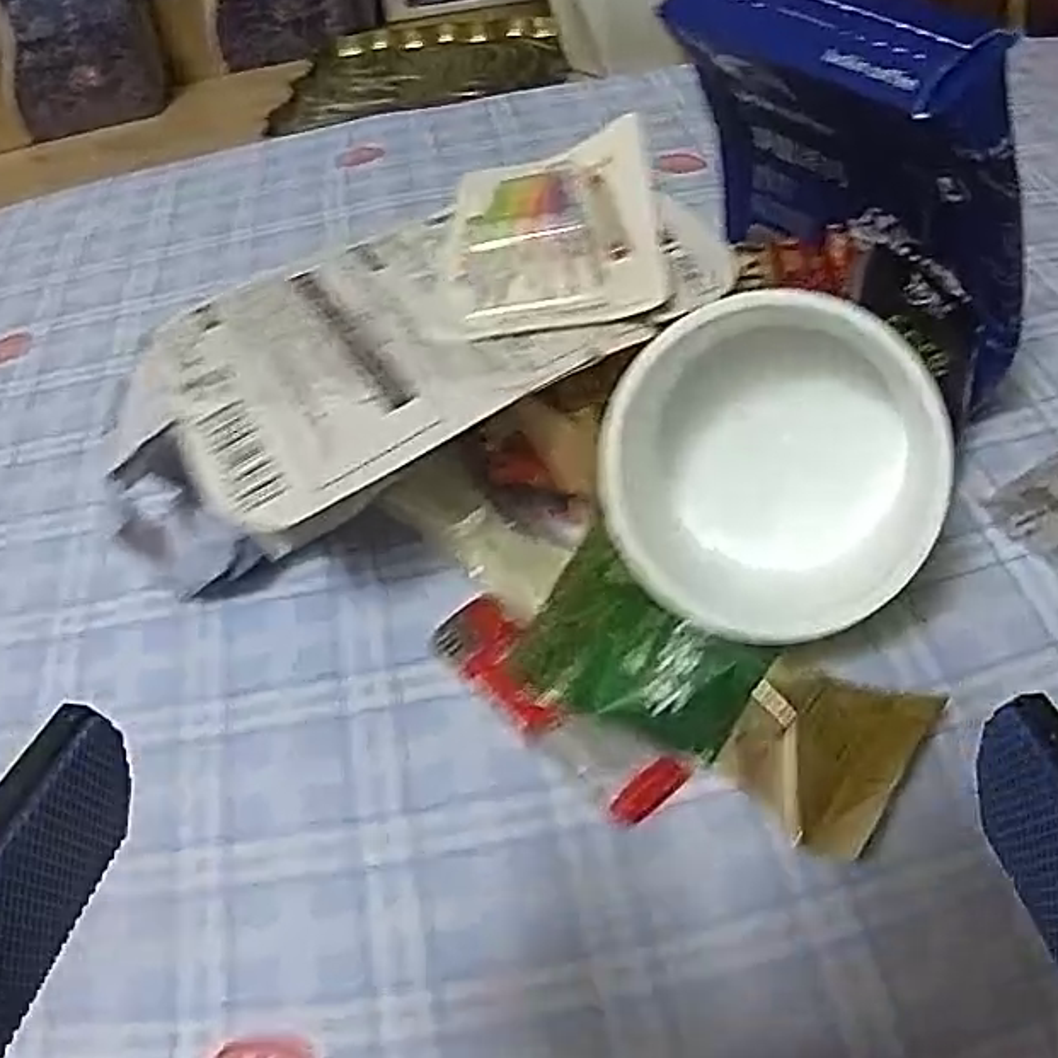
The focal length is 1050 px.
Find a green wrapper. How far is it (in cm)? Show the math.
Location: (638, 655)
Edge pixels: (546, 593), (734, 728)
Size in the image = sqrt((734 - 546)**2 + (728 - 593)**2) = 231 px
True size ~ 5.9 cm
Depth = focal length * true size / size in the image = 1050 * 5.9 / 231 = 26.8 cm
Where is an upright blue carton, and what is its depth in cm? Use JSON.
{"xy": [868, 161], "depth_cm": 31.5}
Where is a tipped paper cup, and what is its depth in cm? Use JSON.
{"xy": [774, 467], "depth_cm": 27.6}
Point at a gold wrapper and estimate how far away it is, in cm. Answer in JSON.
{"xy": [851, 757], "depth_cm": 24.2}
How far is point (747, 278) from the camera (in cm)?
31.3
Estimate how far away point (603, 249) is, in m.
0.313
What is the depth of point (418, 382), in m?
0.282
